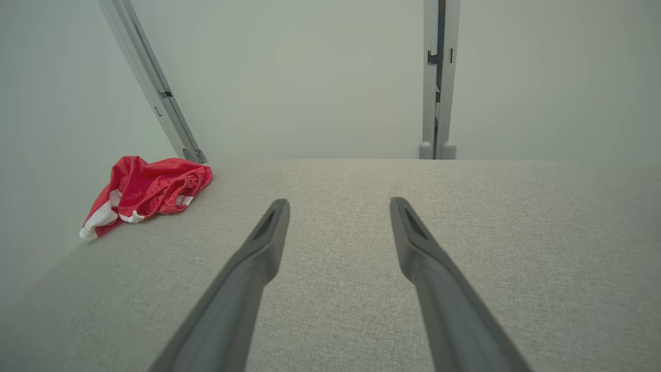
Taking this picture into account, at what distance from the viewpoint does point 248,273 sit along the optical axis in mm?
73

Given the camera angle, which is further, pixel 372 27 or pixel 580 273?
pixel 372 27

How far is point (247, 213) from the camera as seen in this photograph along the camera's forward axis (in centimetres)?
41.3

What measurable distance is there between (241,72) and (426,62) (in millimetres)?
607

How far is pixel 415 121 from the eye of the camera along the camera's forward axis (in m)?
0.791

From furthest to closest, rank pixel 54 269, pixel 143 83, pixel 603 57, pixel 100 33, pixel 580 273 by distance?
pixel 143 83 → pixel 100 33 → pixel 603 57 → pixel 54 269 → pixel 580 273

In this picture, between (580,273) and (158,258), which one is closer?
(580,273)

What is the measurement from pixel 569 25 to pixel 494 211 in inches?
22.23

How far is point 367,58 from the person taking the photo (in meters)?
0.733

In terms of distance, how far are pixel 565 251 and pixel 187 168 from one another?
0.630 meters

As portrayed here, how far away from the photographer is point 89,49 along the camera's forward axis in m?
0.730

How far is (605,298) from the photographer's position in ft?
0.696

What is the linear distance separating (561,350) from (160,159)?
1.146 meters

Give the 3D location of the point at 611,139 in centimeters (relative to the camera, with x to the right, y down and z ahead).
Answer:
(73.1, -11.8, 62.4)

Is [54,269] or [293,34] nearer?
[54,269]

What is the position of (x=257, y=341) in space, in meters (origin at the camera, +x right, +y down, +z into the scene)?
(-0.070, 0.153, 0.245)

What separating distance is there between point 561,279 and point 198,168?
61.4 centimetres

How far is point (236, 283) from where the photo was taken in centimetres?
6.9

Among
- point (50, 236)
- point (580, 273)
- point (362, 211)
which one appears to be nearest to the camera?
point (580, 273)

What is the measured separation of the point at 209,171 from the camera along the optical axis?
1.784ft

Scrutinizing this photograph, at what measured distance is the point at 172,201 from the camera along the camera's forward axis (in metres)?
0.444

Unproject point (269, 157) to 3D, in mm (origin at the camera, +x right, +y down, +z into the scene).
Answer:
(-250, -112, 1053)

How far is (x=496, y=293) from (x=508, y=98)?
0.635 meters
